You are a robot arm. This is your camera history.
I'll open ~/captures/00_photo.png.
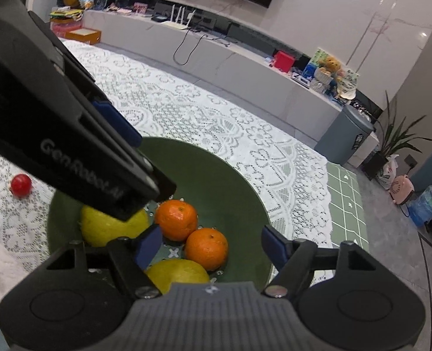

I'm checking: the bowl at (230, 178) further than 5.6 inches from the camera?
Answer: Yes.
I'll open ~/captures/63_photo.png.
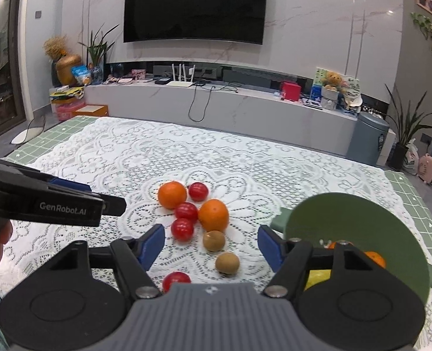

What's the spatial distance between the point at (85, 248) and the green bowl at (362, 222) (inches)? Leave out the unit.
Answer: 12.4
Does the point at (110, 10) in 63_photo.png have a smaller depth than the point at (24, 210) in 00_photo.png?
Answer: No.
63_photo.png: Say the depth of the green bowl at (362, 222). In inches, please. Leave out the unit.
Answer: 10.0
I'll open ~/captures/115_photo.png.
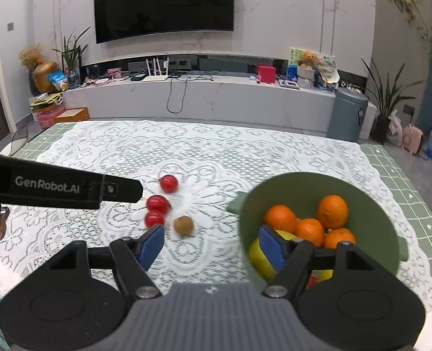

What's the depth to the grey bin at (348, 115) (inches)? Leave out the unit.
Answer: 48.9
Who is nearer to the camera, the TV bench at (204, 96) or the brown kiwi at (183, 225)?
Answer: brown kiwi
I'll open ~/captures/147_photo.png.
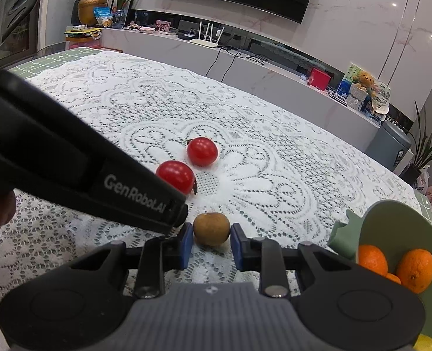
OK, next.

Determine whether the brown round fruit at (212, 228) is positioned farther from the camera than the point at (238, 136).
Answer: No.
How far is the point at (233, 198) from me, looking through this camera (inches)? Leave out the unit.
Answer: 8.3
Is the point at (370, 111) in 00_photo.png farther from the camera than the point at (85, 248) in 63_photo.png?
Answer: Yes.
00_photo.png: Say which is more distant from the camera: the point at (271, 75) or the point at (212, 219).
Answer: point at (271, 75)
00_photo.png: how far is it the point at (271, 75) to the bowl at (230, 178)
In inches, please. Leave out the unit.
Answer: 53.8
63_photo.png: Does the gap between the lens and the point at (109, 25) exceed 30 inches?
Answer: Yes.
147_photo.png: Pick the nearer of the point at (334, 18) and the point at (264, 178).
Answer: point at (264, 178)
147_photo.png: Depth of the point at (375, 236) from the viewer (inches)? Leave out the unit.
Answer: 5.8
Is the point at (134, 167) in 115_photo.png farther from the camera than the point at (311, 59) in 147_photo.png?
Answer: No.
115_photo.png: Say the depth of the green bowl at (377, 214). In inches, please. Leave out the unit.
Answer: 9.0
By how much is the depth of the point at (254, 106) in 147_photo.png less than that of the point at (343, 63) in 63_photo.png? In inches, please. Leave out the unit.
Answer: 38.3
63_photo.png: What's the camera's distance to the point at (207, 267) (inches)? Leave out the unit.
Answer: 9.9
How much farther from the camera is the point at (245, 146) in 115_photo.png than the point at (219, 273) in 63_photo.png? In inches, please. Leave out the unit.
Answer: 10.4
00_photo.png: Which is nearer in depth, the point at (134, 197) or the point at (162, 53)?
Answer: point at (134, 197)
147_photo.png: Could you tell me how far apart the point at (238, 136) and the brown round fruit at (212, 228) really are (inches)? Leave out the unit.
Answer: 7.4
